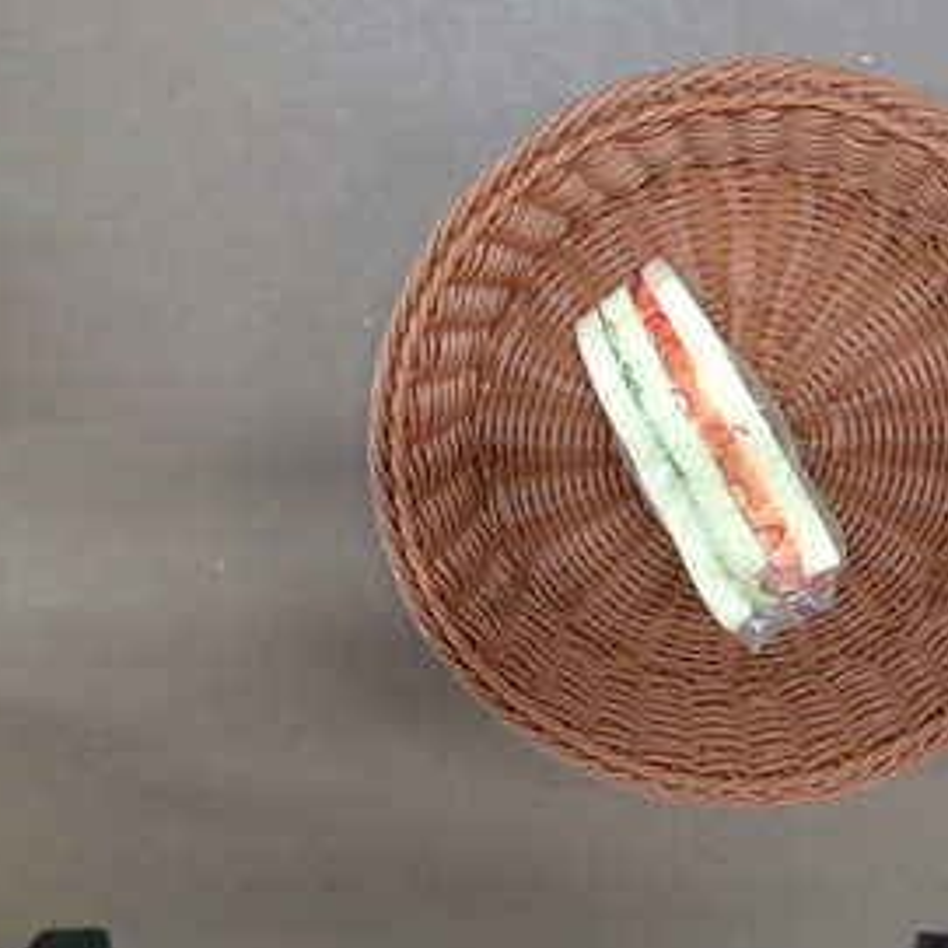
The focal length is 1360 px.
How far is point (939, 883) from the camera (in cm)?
63.0
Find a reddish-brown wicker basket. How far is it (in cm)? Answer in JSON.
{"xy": [869, 246], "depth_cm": 54.0}
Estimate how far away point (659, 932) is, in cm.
63.8
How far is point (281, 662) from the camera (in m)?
0.605
